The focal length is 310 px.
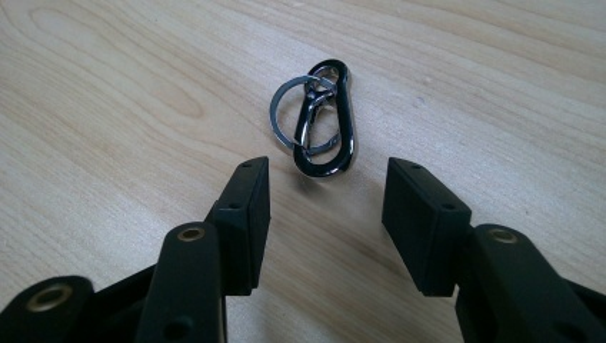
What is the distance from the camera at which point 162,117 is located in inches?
5.02

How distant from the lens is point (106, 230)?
4.67 inches

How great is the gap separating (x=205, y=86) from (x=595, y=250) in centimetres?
15.4

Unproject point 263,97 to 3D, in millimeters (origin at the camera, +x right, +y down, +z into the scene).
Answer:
(-16, -30, 126)

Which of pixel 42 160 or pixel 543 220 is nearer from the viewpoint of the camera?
pixel 543 220

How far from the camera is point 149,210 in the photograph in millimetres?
119

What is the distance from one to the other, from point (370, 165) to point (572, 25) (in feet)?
0.324

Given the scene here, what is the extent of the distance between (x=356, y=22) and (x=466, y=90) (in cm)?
5.3

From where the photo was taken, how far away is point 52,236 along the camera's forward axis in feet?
0.393

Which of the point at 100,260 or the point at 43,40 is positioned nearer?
the point at 100,260

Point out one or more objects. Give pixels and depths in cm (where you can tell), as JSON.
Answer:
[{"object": "light wooden table", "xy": [107, 86], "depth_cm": 13.3}, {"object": "black carabiner clip", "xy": [329, 122], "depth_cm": 12.1}, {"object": "silver key ring", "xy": [286, 113]}]

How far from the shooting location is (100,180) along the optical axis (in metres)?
0.123

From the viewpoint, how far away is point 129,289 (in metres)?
0.063

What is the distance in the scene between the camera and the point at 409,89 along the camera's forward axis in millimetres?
122

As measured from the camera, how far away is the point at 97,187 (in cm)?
12.3

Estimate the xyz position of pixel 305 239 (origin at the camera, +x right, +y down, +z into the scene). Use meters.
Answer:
(0.001, 0.024, 0.112)

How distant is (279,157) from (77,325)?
81 millimetres
